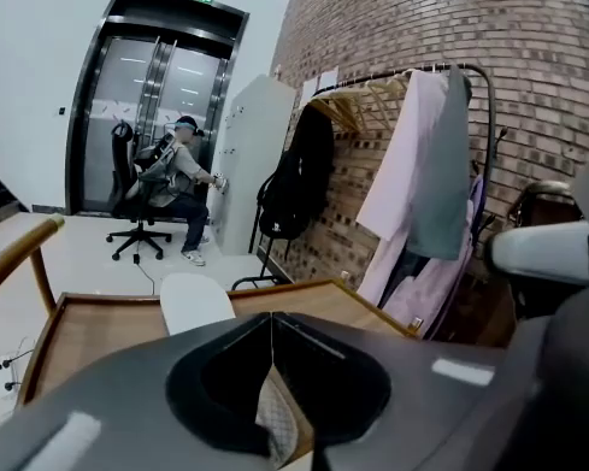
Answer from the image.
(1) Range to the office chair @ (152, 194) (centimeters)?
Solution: 125.2 cm
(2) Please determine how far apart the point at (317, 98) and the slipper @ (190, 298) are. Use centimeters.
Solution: 94.7 cm
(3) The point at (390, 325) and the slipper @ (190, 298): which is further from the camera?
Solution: the point at (390, 325)
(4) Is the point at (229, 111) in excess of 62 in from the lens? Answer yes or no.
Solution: yes
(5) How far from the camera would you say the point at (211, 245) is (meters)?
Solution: 2.014 m
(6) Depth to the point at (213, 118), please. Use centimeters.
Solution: 215.2 cm
